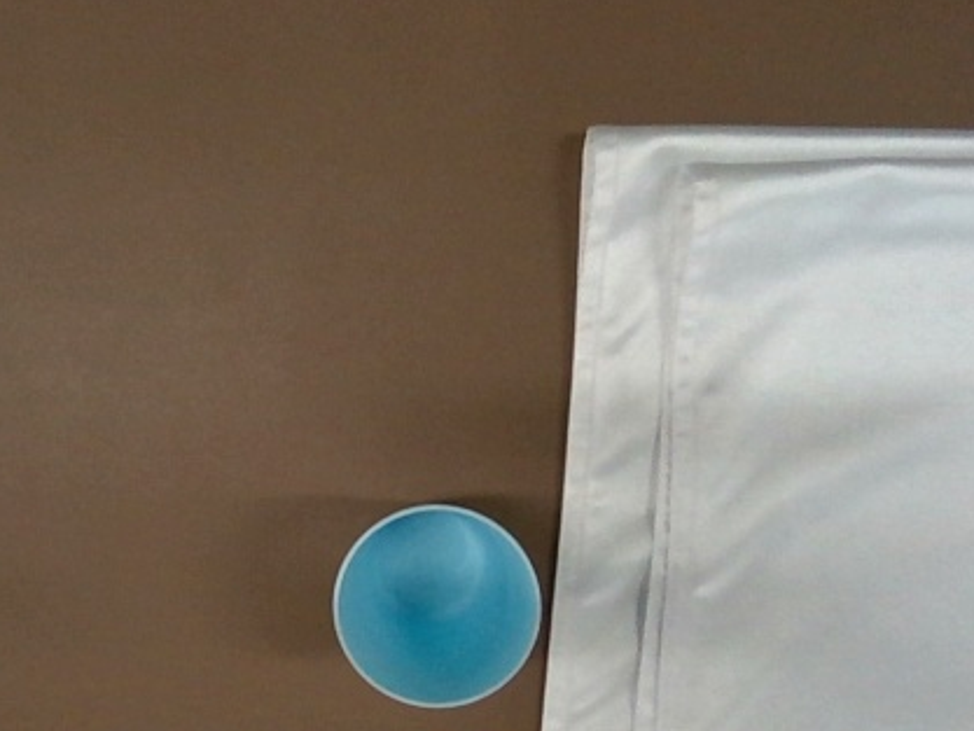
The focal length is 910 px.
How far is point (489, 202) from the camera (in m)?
0.401
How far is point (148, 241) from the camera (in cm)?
40.7
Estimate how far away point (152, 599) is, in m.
0.423
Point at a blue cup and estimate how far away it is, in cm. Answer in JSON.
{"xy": [437, 587], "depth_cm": 41.8}
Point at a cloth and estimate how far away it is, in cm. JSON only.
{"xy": [828, 617], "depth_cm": 41.2}
